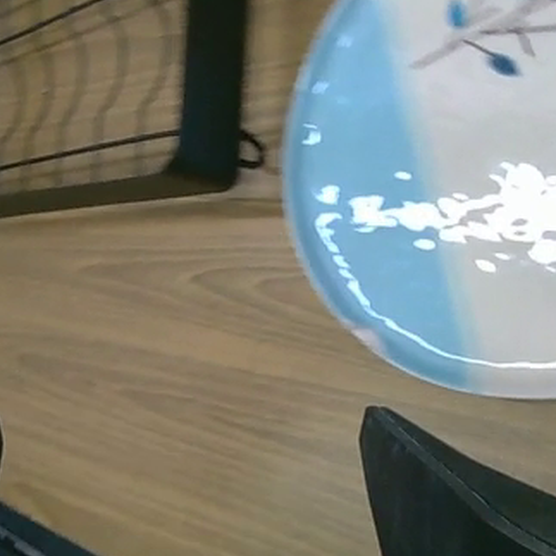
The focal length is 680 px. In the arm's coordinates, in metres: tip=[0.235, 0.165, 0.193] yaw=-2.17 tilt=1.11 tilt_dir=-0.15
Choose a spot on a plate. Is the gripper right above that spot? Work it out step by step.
Plate: pixel (518, 152)
Where the gripper would land: (467, 399)
Error right in the picture ≈ 0.027 m
Error up in the picture ≈ 0.096 m
Picture right, in the arm's axes = (cos(yaw), sin(yaw)) = (cos(-2.17), sin(-2.17)) = (-0.564, -0.826)
Picture up, in the arm's axes = (-sin(yaw), cos(yaw)) = (0.826, -0.564)
Move = error right × picture right + error up × picture up = 0.027 × (-0.564, -0.826) + 0.096 × (0.826, -0.564) = (0.064, -0.076) m
Goal = tip + move = (0.235, 0.165) + (0.064, -0.076) = (0.299, 0.089) m
Distance to move = √(0.064² + (-0.076)²) = 0.099 m
Lined up (within 0.02 m)? 0.099 ≥ 0.02, so no
